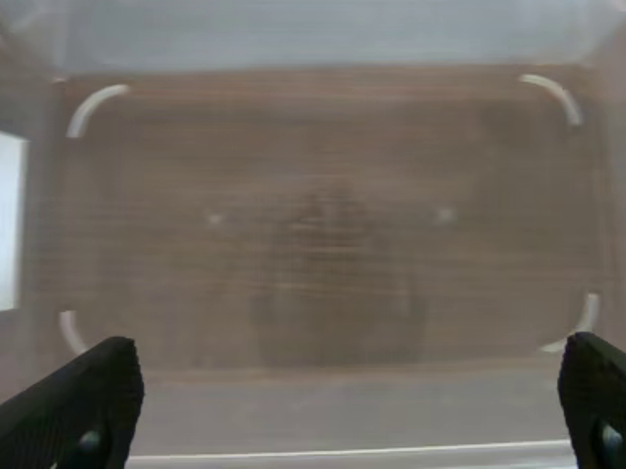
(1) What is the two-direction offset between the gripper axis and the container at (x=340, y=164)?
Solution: Move 7 mm left and 48 mm down.
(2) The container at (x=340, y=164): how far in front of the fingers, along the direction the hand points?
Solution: The container at (x=340, y=164) is 190 mm ahead.
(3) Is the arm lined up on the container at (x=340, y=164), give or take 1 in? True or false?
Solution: False.
